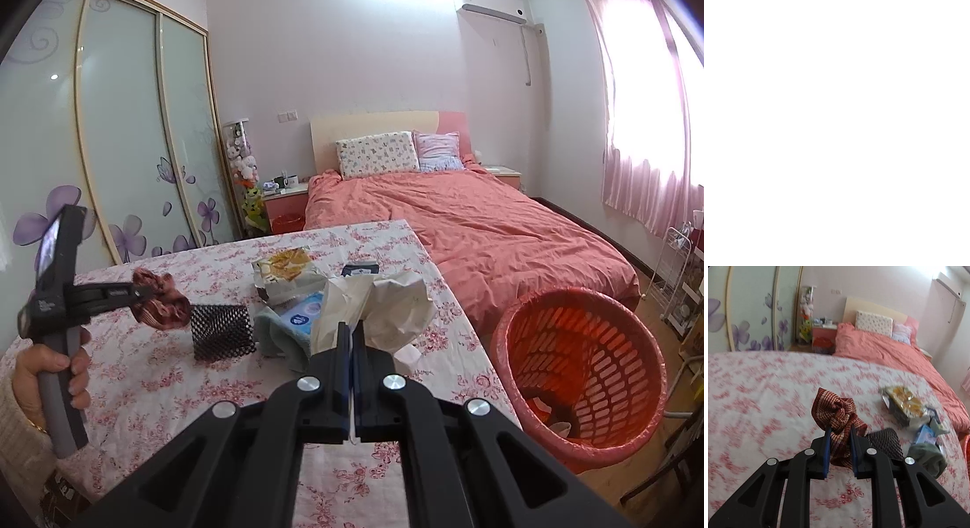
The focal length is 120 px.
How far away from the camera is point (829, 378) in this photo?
1.089ft

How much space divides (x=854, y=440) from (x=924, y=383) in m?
0.492

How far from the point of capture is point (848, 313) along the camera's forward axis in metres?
1.831

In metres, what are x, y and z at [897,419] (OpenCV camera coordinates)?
(0.126, 0.048, 0.242)

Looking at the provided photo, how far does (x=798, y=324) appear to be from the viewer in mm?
1974

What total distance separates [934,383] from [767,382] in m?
1.436

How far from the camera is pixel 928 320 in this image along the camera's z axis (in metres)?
1.765

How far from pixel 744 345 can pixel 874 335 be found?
5.865 feet

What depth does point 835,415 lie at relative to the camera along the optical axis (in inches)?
4.80

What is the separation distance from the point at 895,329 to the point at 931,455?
7.690 ft

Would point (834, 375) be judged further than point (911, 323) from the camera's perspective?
No

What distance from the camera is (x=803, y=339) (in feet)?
6.909

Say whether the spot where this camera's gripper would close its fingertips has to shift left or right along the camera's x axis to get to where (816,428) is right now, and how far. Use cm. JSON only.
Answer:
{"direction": "left", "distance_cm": 4.2}

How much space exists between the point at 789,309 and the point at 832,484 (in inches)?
88.73

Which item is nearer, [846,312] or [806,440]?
[806,440]

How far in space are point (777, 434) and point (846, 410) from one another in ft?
0.471

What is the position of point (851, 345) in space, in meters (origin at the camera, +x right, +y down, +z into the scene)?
(0.138, -0.564, 1.272)

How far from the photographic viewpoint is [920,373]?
1150 millimetres

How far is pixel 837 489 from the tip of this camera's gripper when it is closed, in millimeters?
102

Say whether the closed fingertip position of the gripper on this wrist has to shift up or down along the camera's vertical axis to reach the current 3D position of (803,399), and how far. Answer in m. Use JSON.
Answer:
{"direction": "up", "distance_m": 0.029}

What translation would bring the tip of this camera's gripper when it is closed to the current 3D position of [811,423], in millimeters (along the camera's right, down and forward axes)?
(-52, 14, 94)

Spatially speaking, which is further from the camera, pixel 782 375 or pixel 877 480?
pixel 782 375

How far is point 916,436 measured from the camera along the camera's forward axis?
21.8 centimetres

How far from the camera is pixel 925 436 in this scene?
0.214 meters

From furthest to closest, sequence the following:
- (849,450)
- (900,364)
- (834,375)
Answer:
(900,364) > (834,375) > (849,450)

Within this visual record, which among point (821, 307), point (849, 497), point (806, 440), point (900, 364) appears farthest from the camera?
point (821, 307)

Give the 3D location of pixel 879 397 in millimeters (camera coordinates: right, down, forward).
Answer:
(104, 1, 310)
